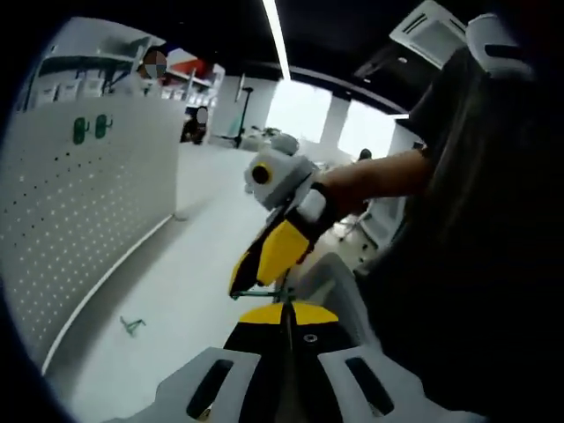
As far as I can tell, the point at [343, 102] is 16 feet from the camera.
The point at [390, 229] appears at a camera distance of 4 feet.
Looking through the camera, the point at [330, 76] is about 12 feet away.
In camera coordinates, the point at [346, 125] has a depth of 16 feet.
The estimated distance from the point at [139, 289] to the point at [330, 76] is 17 feet.
Along the camera's viewing axis, the point at [139, 289] is 1 foot out.
Measured point to point, the point at [257, 251] and the point at [346, 125] are 19 feet apart.
Depth comparison of the point at [257, 251] and the point at [202, 286]: the farther is the point at [202, 286].
